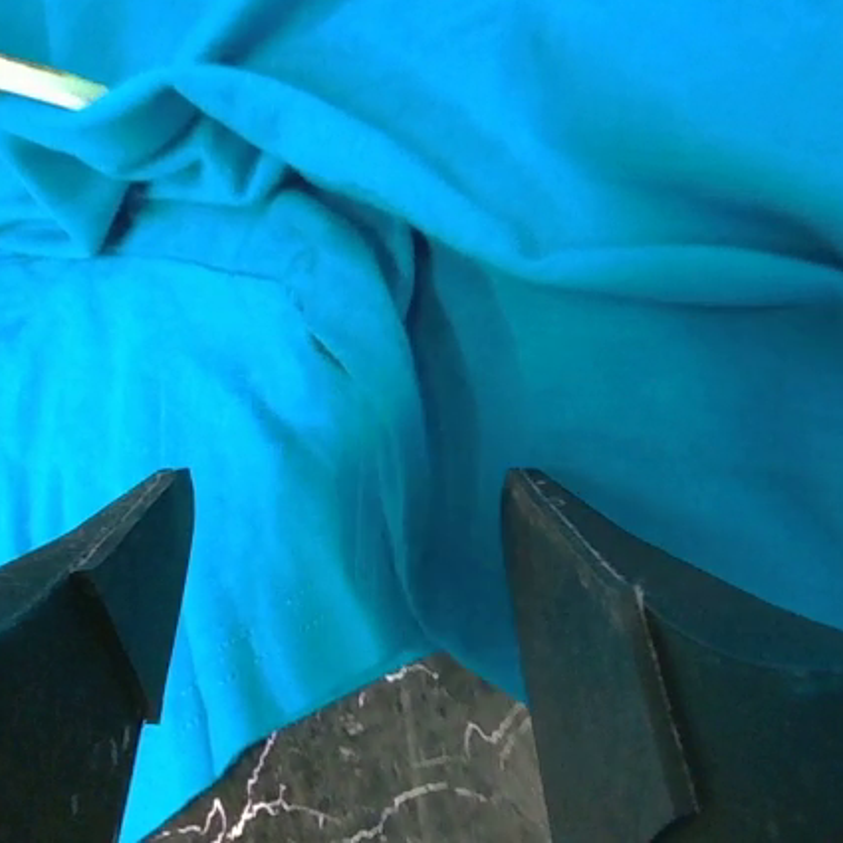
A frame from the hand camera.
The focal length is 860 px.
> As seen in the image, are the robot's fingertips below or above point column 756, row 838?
Above.
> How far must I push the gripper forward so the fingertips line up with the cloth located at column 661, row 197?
Around 1.0 in.
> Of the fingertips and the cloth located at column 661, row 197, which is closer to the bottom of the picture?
The fingertips.
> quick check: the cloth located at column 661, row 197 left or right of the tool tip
Right.
